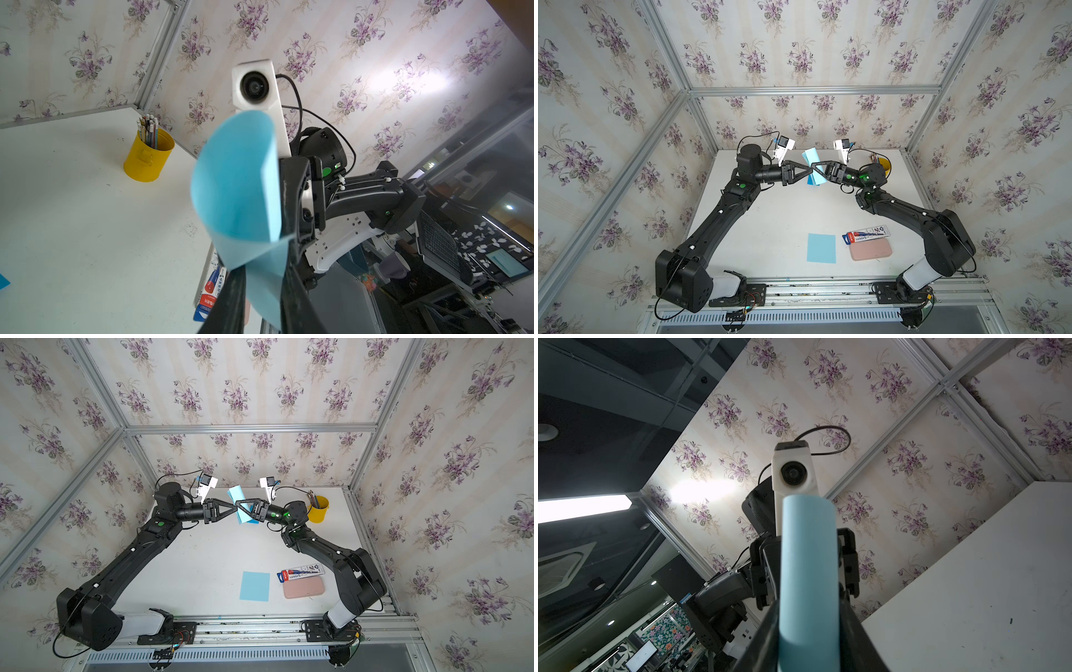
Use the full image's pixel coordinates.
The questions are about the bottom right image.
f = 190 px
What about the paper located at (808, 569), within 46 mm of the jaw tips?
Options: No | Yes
Yes
